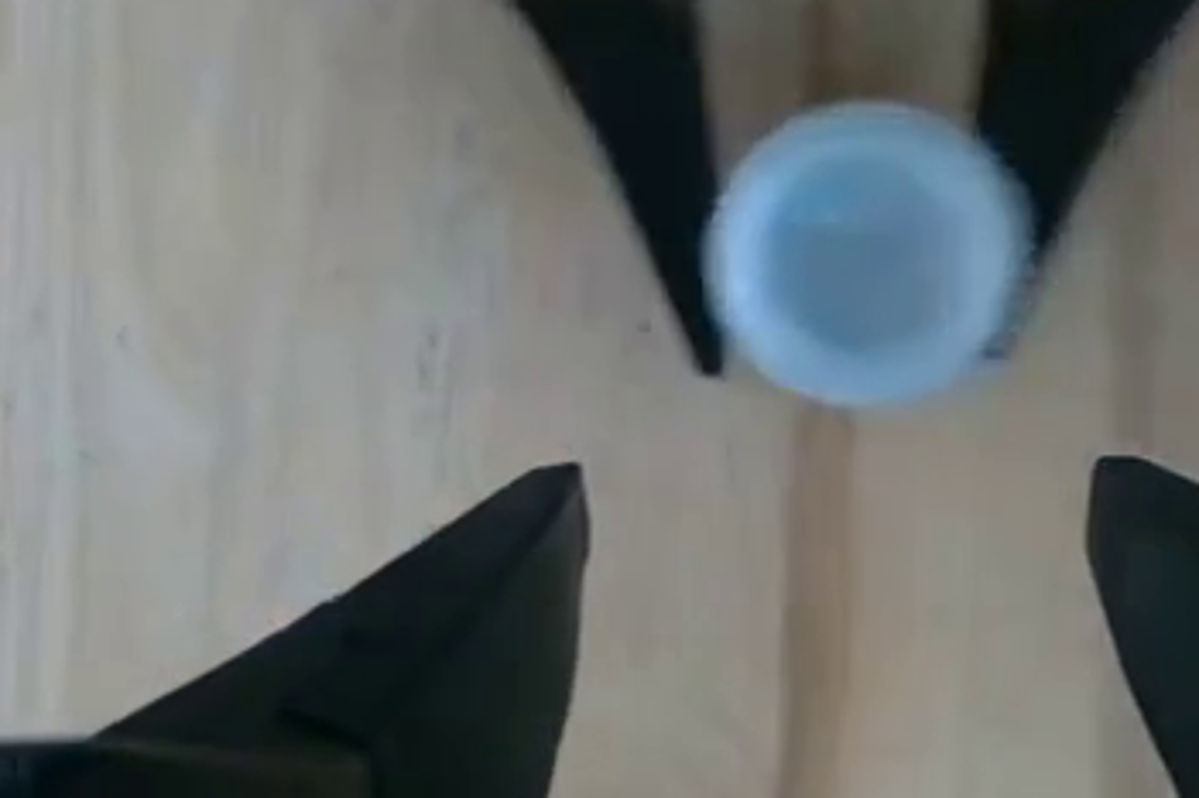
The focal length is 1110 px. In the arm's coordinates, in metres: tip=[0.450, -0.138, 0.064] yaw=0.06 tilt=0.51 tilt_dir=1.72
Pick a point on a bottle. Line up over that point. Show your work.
Bottle: at (871, 248)
Where the gripper would land: (827, 491)
Gap right in the picture ≈ 0.004 m
Gap up in the picture ≈ 0.026 m
Picture right, in the arm's axes = (cos(yaw), sin(yaw)) = (cos(0.06), sin(0.06)) = (0.998, 0.060)
Picture up, in the arm's axes = (-sin(yaw), cos(yaw)) = (-0.060, 0.998)
Move = gap right * picture right + gap up * picture up = 0.004 * (0.998, 0.060) + 0.026 * (-0.060, 0.998) = (0.002, 0.026) m
Goal = tip + move = (0.450, -0.138) + (0.002, 0.026) = (0.452, -0.112) m
Length of the move = sqrt(0.002^2 + 0.026^2) = 0.026 m
Already lined up (within 0.02 m)? 0.026 >= 0.02, so no
